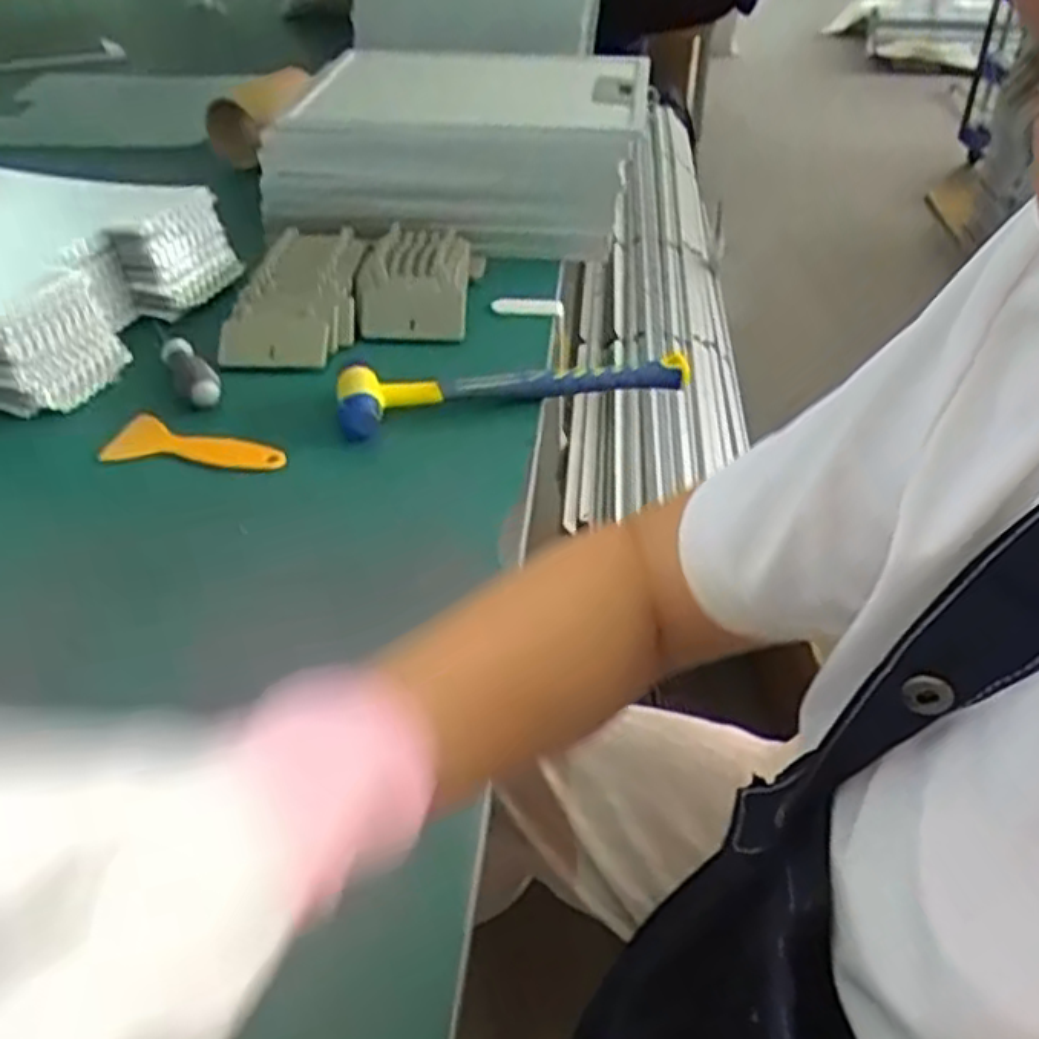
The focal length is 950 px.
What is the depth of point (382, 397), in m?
0.69
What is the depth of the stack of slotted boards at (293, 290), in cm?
80.0
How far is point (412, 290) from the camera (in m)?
0.80
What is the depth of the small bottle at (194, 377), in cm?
71.5
